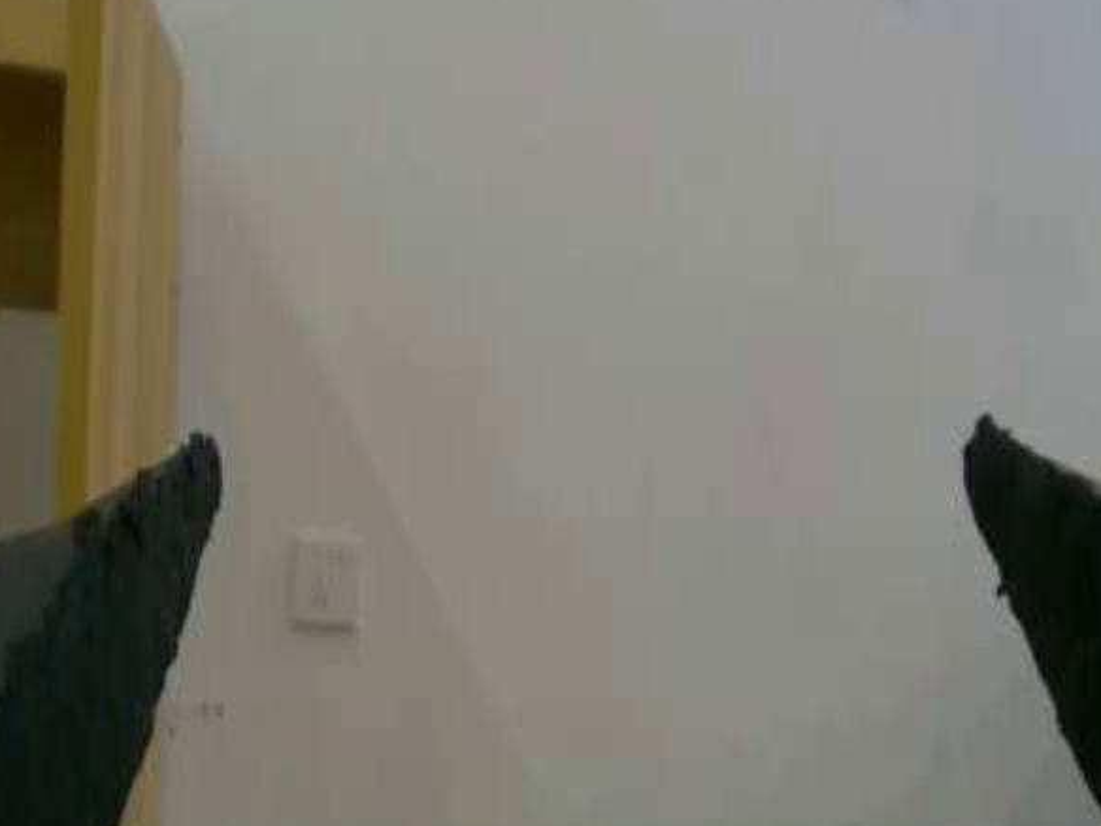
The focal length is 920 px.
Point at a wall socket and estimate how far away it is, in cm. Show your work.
Pixel: (325, 559)
Edges: (291, 579), (361, 579)
Size in the image = 361 - 291 = 70 px
Actual size ≈ 8.8 cm
Distance from the camera = focal length * actual size / size in the image = 920 * 8.8 / 70 = 115.7 cm
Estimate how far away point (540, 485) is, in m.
1.226
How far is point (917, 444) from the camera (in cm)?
133.0
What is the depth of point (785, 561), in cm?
130.0
